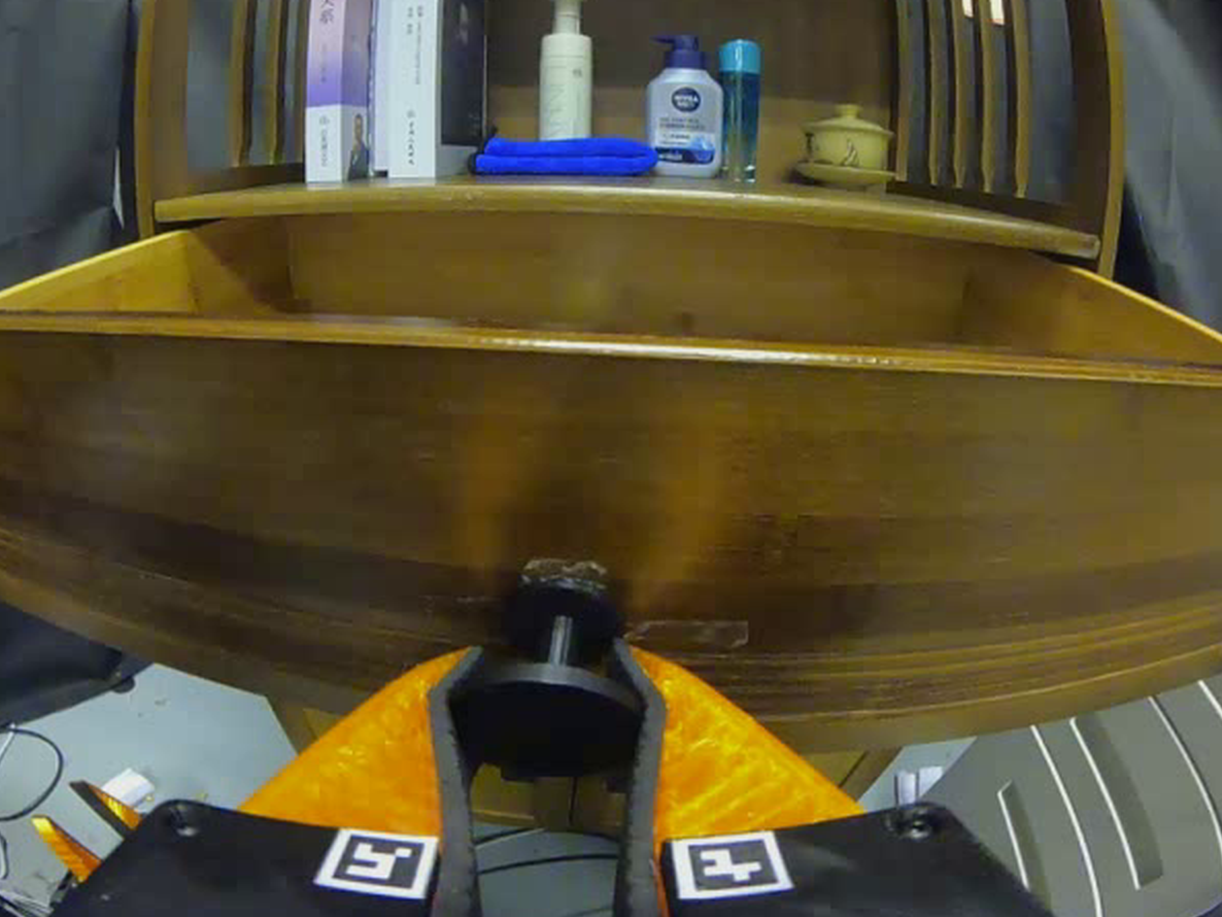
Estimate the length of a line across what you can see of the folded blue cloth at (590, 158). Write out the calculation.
Real span ≈ 13.3 cm
Endpoints: (474, 158), (658, 158)
Span in pixels = 658 - 474 = 184 px
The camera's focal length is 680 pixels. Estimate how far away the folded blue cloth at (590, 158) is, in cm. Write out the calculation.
Distance from the camera = focal length × real span / span in pixels = 680 × 13.3 / 184 = 49.2 cm
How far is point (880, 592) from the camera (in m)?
0.140
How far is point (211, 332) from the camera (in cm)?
12.9
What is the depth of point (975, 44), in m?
0.368
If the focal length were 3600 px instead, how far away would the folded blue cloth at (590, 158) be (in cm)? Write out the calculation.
Distance from the camera = focal length × real span / span in pixels = 3600 × 13.3 / 184 = 260.2 cm
